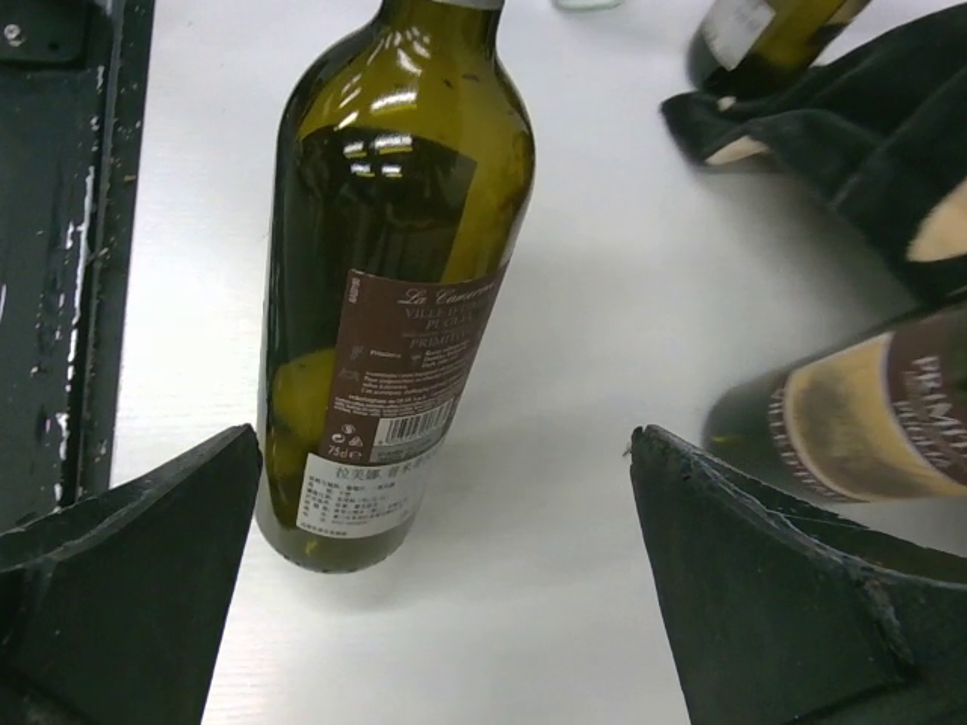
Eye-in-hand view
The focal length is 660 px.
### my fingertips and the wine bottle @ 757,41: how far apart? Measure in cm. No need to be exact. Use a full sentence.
From the end effector fingertips to the wine bottle @ 757,41 it is 37 cm.

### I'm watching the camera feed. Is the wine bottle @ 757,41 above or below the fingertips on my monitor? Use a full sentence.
The wine bottle @ 757,41 appears above the fingertips in the 2D image.

